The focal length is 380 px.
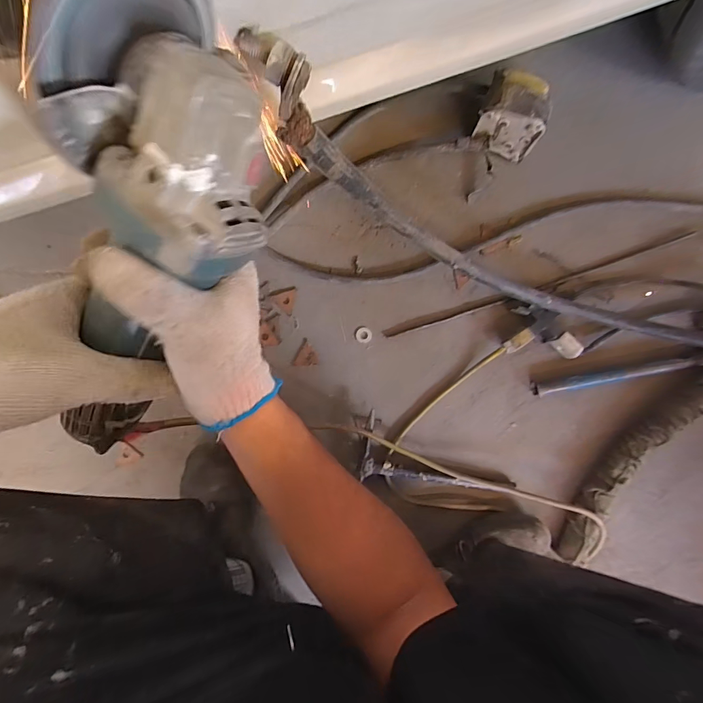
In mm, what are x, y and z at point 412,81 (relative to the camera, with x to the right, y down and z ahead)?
(52, -231, 335)

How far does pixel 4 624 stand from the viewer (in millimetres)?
190

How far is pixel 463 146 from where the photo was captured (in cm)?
54.7

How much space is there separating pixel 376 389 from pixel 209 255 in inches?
17.18

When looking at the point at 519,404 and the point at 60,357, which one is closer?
the point at 60,357

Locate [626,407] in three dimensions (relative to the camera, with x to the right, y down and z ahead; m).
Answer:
(0.436, 0.090, 0.616)

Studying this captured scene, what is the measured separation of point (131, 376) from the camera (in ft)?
0.675

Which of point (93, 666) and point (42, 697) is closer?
point (42, 697)

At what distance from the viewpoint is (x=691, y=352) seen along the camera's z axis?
25.73 inches

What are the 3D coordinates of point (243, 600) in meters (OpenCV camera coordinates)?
(-0.100, 0.229, 0.347)

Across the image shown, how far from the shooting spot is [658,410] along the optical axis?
61.9 centimetres

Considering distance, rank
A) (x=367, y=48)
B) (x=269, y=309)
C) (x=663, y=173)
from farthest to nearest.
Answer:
1. (x=663, y=173)
2. (x=269, y=309)
3. (x=367, y=48)

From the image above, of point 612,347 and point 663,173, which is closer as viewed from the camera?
point 612,347

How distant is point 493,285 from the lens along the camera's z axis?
52.2 cm

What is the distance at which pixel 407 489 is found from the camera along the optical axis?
0.588m

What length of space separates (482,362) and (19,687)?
1.826ft

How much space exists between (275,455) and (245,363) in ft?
0.216

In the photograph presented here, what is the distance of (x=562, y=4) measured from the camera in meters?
0.301

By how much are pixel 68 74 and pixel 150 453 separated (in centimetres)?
51.9

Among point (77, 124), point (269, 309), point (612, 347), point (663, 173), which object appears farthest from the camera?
point (663, 173)

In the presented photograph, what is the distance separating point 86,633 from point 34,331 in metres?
0.179

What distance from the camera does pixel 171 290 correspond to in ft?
0.591

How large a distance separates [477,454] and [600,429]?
20.3 cm
